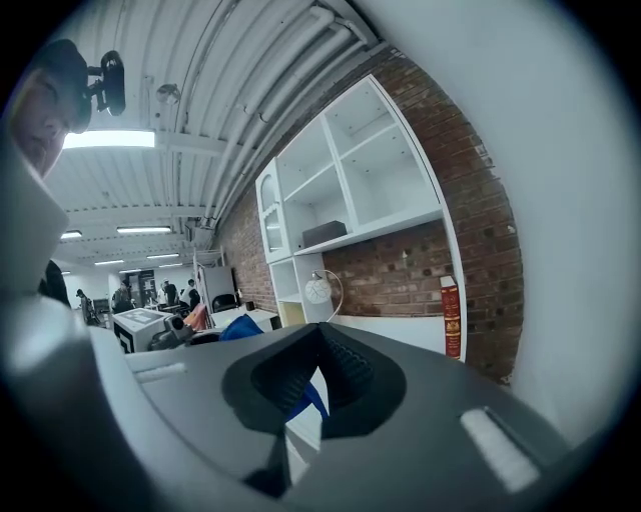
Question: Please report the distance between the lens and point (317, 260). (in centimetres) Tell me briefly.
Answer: Around 95.4 centimeters.

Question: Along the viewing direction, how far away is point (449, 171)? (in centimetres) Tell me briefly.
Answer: Roughly 52.5 centimeters from the viewpoint.

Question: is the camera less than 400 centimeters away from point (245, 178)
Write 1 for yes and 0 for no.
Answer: 1

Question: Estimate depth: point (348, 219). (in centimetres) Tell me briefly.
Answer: Roughly 84.9 centimeters from the viewpoint.

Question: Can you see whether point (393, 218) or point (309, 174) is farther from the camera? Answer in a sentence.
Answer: Point (309, 174) is the more distant one.

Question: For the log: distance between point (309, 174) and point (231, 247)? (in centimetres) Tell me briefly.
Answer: Roughly 241.0 centimeters.

